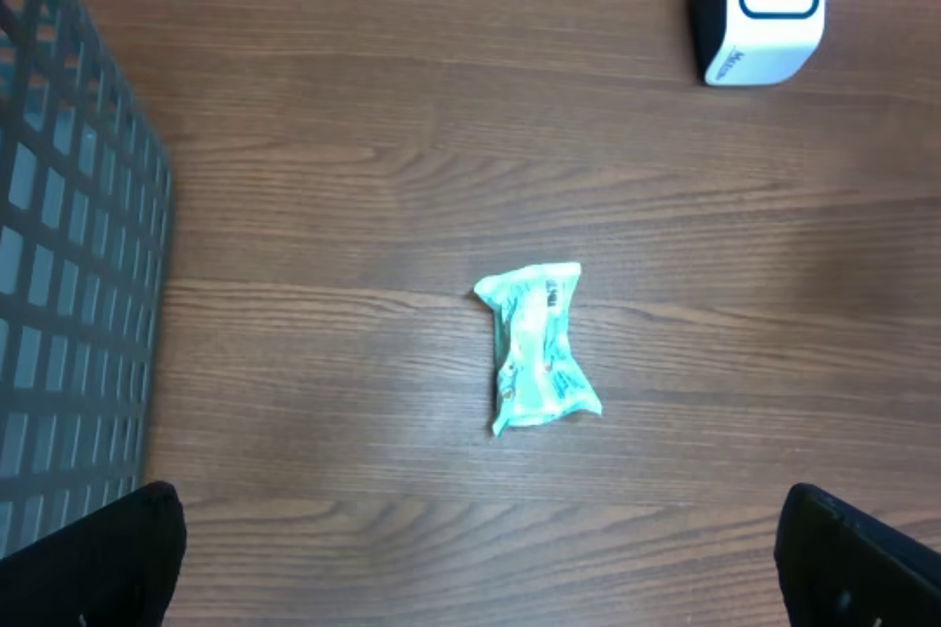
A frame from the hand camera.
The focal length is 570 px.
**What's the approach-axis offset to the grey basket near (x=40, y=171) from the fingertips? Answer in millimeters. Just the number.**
177

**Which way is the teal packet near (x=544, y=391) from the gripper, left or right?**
right

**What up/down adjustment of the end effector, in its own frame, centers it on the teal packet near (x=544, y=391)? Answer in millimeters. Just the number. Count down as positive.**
165

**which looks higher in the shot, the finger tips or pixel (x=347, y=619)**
the finger tips

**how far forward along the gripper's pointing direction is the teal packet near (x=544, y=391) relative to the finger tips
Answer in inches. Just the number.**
11.2

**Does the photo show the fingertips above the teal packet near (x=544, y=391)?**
no

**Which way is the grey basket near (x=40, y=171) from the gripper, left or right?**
left

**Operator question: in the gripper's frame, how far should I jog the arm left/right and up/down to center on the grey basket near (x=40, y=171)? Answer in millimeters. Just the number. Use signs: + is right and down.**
[-189, -21]

